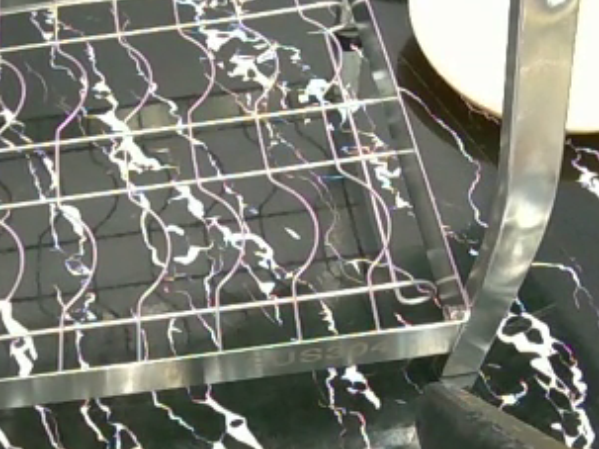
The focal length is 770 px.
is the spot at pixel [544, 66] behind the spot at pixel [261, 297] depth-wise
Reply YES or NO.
NO.
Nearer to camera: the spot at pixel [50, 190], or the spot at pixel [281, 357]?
spot at pixel [281, 357]
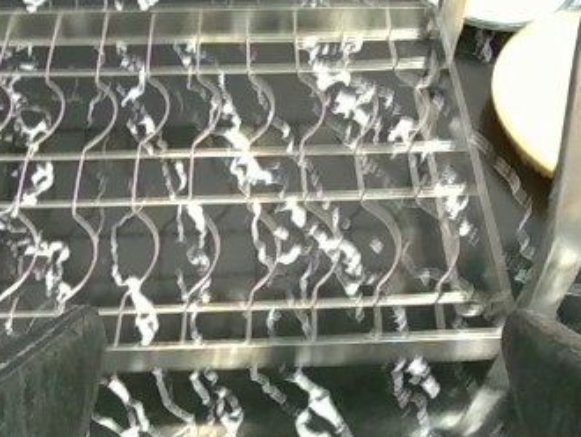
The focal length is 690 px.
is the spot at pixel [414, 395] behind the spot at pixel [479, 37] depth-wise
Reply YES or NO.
NO.
